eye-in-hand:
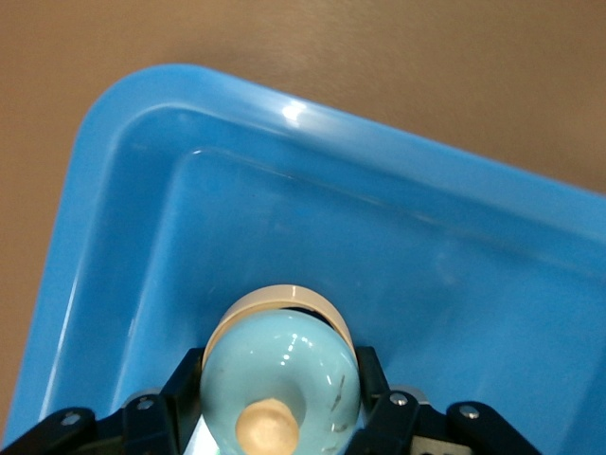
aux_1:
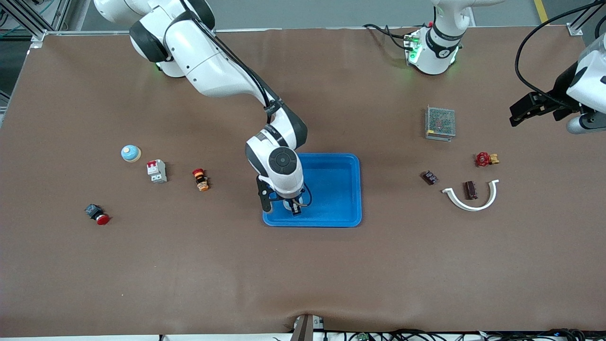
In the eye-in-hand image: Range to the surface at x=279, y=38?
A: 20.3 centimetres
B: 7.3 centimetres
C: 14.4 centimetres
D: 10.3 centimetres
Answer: C
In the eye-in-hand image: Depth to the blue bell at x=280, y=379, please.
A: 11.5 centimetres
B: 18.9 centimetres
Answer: A
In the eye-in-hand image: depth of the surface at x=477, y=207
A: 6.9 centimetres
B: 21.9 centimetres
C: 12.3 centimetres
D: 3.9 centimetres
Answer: C
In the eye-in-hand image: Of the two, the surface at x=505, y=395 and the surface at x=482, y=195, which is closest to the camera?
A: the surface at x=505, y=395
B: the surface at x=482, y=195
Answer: B
